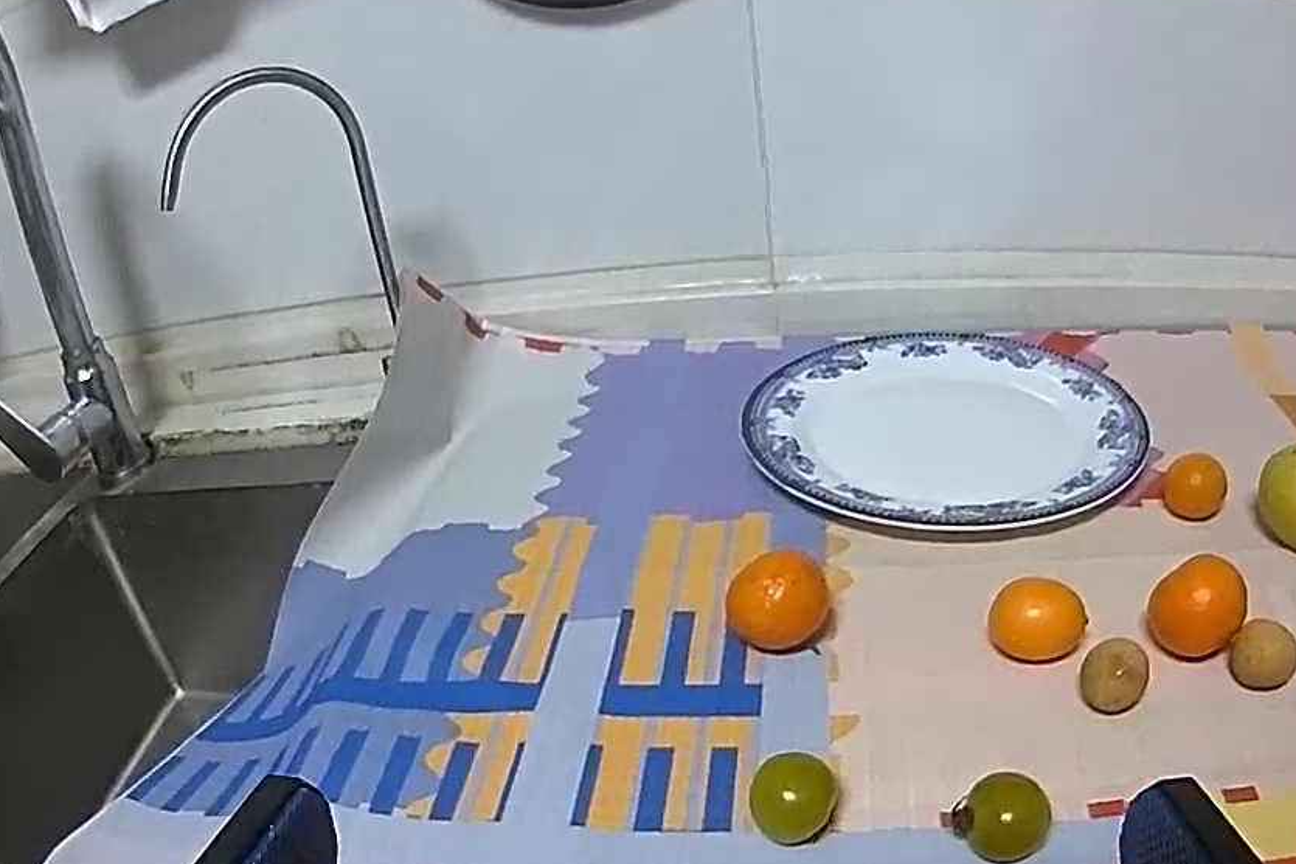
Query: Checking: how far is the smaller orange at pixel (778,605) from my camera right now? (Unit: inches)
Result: The smaller orange at pixel (778,605) sits about 14.1in away.
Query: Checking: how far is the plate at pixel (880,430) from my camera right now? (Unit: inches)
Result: The plate at pixel (880,430) sits about 20.0in away.
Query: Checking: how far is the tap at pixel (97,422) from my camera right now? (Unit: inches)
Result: The tap at pixel (97,422) sits about 22.6in away.
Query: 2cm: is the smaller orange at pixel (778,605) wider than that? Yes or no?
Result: yes
